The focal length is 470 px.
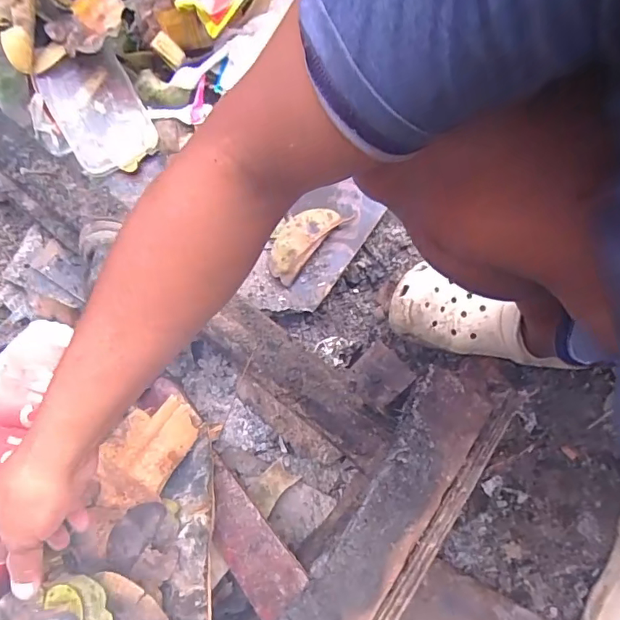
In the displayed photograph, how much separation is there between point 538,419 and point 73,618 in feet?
1.938

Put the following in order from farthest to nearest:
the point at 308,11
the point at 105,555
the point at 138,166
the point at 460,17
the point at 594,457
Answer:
1. the point at 138,166
2. the point at 594,457
3. the point at 105,555
4. the point at 308,11
5. the point at 460,17

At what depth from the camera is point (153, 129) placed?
714 mm

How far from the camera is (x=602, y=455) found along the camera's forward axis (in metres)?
0.619

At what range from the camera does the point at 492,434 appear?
1.251ft

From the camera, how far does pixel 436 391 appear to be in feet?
1.246

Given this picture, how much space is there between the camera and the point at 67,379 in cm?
29.6

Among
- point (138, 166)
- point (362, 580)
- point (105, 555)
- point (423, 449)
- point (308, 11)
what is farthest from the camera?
point (138, 166)

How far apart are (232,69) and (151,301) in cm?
53.1

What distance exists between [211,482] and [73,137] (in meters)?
0.530

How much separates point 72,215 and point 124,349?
0.396m

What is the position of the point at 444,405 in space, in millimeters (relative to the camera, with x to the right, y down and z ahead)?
(107, 82, 378)

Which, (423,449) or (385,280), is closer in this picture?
(423,449)

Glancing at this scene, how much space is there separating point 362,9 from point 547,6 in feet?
0.237

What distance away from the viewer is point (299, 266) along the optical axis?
2.117ft

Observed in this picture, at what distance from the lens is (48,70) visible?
0.702 meters

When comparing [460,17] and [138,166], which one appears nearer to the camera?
[460,17]

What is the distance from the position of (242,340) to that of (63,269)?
29.4 cm

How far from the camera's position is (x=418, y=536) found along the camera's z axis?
0.331 metres

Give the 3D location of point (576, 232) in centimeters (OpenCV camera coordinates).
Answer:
(16.0, -4.1, 31.3)

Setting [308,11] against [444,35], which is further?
[308,11]

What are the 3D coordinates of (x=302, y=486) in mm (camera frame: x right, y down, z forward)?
(-11, 229, 564)

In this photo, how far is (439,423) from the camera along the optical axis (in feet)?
1.220
